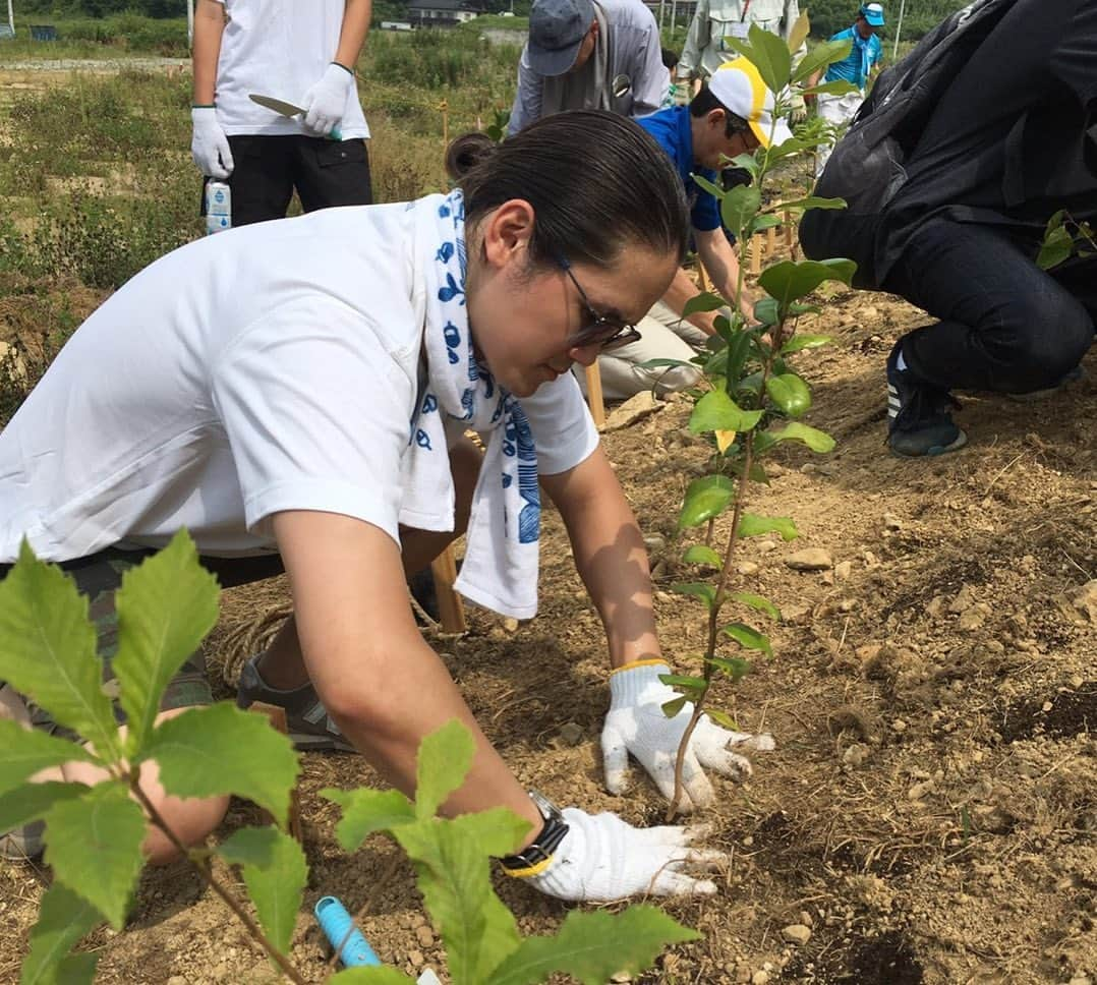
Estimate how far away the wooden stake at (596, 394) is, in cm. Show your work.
Edges: (592, 363), (601, 430)
Real size ≈ 24.4 cm
Size in pixels = √((601 − 592)² + (430 − 363)²) = 68 px
Focal length ≈ 1050 px
Distance = focal length × real size / size in pixels = 1050 × 24.4 / 68 = 376.8 cm
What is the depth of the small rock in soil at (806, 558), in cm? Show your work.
Edges: (785, 560), (833, 561)
Real size ≈ 10.7 cm
Size in pixels = √((833 − 785)² + (561 − 560)²) = 48 px
Distance = focal length × real size / size in pixels = 1050 × 10.7 / 48 = 234.1 cm
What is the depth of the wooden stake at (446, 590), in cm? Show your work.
Edges: (443, 550), (456, 635)
Real size ≈ 19.8 cm
Size in pixels = √((456 − 443)² + (635 − 550)²) = 86 px
Distance = focal length × real size / size in pixels = 1050 × 19.8 / 86 = 241.7 cm
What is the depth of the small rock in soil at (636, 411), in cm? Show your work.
Edges: (601, 429), (657, 397)
Real size ≈ 23.5 cm
Size in pixels = √((657 − 601)² + (429 − 397)²) = 64 px
Distance = focal length × real size / size in pixels = 1050 × 23.5 / 64 = 385.5 cm
